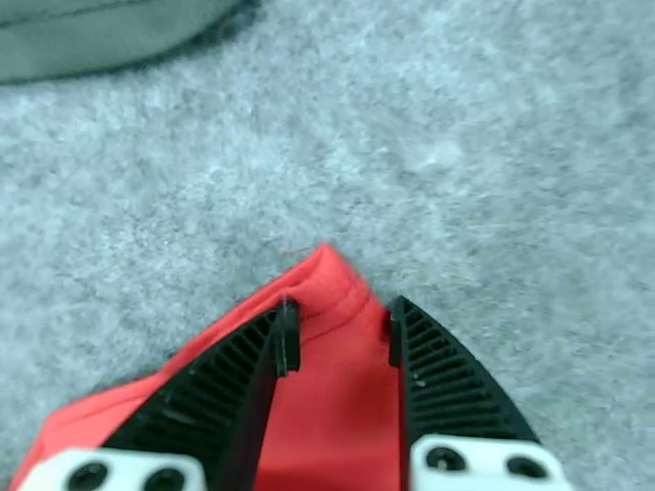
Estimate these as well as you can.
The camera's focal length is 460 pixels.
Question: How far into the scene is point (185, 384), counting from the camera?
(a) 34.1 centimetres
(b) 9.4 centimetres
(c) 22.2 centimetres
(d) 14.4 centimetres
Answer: b

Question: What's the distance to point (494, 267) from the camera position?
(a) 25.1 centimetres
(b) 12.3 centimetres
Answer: b

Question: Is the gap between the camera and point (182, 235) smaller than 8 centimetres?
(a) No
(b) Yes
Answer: a

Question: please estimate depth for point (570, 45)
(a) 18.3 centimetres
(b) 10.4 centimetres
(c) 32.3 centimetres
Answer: b

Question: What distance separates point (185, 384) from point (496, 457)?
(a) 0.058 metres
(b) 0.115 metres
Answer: a

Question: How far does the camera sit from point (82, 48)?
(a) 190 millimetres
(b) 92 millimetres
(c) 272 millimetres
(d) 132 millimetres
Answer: b

